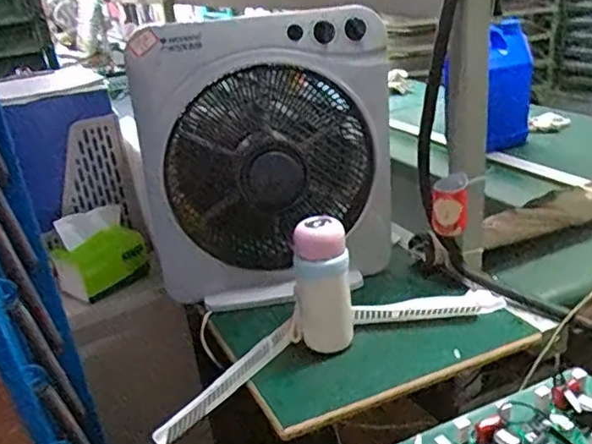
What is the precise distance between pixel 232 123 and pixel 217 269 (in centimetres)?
25.2

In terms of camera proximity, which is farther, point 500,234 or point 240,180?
point 500,234

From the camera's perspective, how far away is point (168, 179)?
0.93 meters

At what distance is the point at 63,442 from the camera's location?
0.82 metres

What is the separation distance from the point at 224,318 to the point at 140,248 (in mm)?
242

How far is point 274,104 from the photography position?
98.0cm

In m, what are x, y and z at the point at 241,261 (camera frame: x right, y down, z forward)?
(-0.095, 0.069, 1.049)

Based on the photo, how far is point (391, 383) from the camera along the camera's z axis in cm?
74.5

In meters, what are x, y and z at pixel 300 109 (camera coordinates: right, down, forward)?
(0.008, -0.184, 0.997)

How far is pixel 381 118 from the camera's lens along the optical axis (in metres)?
0.94

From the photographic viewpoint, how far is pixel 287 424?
70.3 cm

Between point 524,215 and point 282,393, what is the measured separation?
585 millimetres

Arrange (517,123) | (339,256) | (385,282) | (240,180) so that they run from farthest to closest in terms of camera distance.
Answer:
1. (517,123)
2. (385,282)
3. (240,180)
4. (339,256)

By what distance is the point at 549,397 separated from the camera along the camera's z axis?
63.4cm

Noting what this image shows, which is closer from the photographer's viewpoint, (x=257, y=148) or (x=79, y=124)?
(x=257, y=148)

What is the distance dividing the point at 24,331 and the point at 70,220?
356mm

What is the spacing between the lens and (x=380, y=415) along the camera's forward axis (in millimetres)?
901

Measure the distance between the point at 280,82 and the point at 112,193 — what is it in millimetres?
440

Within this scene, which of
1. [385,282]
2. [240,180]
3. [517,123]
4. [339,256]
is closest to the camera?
[339,256]

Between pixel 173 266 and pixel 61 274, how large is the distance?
0.632 feet

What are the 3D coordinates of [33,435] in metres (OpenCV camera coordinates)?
(-0.347, 0.283, 0.796)

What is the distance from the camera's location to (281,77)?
3.131 ft

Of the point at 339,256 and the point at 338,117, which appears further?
the point at 338,117
